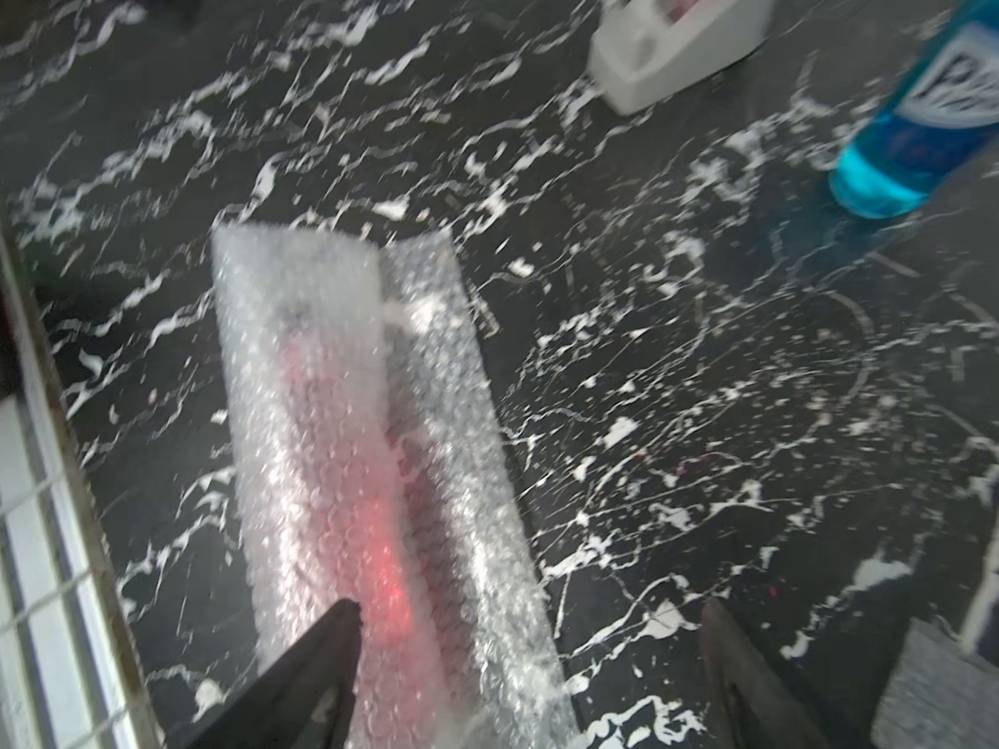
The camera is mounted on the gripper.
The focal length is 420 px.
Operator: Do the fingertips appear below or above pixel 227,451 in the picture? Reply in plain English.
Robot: In the picture, the fingertips are below pixel 227,451.
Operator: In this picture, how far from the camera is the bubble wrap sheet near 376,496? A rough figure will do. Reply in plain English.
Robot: It's 20 centimetres away.
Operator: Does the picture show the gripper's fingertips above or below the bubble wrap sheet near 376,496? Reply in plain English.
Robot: In the picture, the gripper's fingertips are below the bubble wrap sheet near 376,496.
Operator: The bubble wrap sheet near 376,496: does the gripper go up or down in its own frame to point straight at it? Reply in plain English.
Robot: It's down.
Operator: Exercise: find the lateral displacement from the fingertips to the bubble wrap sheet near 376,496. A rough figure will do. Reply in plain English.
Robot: Looks like 8 centimetres to the left.
